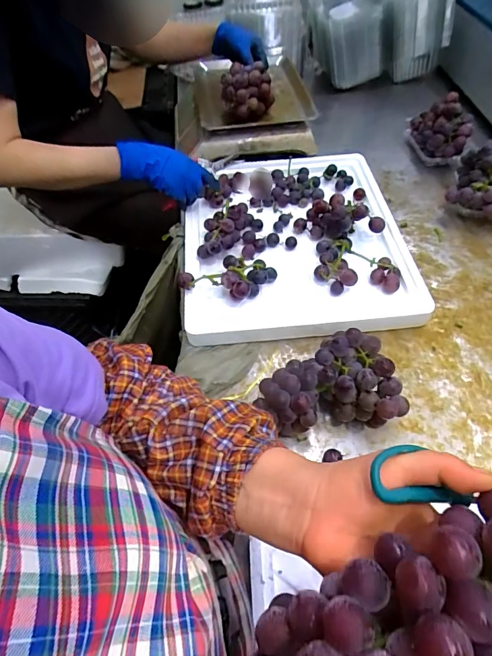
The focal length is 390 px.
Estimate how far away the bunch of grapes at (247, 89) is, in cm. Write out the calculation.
Opposite edges: (256, 62), (256, 121)
True size ≈ 13.1 cm
Apparent size = 121 - 62 = 59 px
Depth = focal length · true size / apparent size = 390 · 13.1 / 59 = 86.6 cm
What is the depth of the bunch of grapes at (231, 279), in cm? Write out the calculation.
Opposite edges: (181, 272), (271, 283)
True size ≈ 15.1 cm
Apparent size = √((271 - 181)² + (283 - 272)²) = 91 px
Depth = focal length · true size / apparent size = 390 · 15.1 / 91 = 64.7 cm
